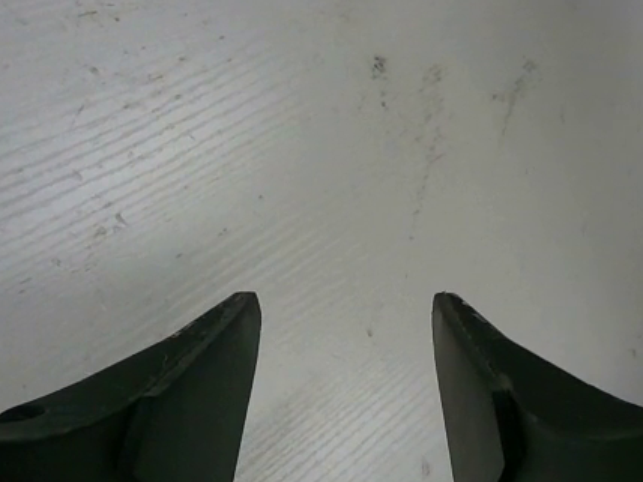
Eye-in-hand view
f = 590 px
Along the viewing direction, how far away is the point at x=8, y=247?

approximately 18.1 cm

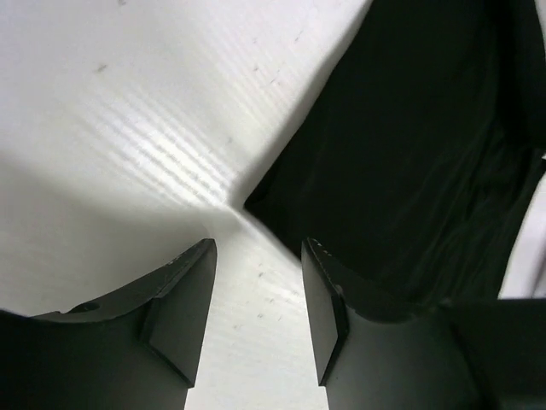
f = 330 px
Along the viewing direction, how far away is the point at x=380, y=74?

approximately 20.7 cm

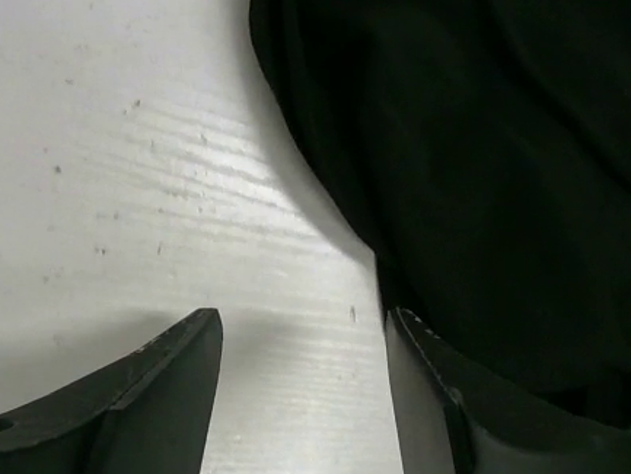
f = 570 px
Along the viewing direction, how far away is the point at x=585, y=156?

approximately 21.8 cm

